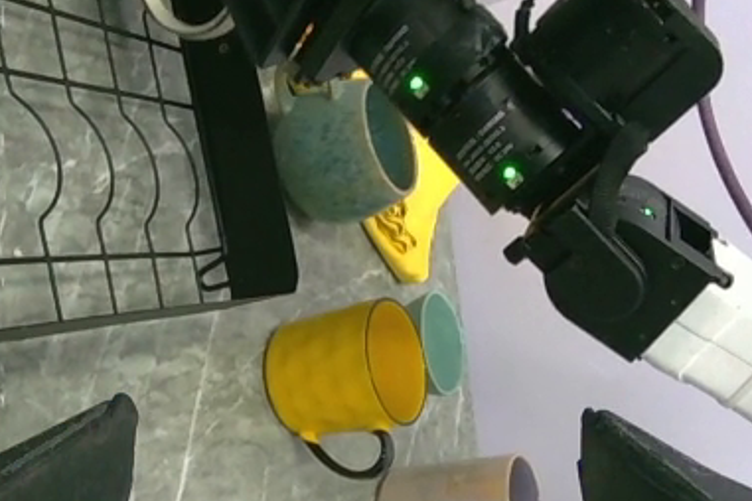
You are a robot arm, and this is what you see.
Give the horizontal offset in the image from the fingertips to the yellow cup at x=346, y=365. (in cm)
2.2 centimeters left
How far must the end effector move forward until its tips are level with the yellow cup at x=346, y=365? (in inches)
8.6 inches
